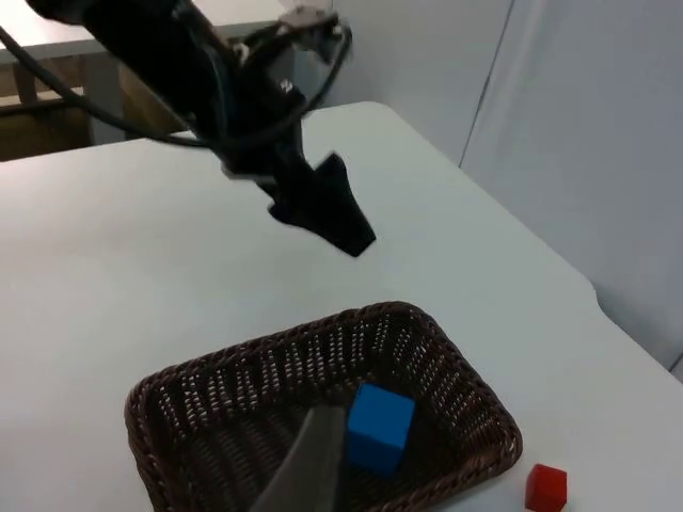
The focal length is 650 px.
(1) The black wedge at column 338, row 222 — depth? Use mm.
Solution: 422 millimeters.
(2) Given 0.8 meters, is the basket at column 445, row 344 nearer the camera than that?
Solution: Yes.
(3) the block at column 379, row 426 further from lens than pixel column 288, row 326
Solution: No.
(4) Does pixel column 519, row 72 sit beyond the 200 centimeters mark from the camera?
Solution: No.
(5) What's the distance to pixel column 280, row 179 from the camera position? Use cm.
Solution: 41.8 centimeters.
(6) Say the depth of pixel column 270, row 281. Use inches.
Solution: 29.0 inches.
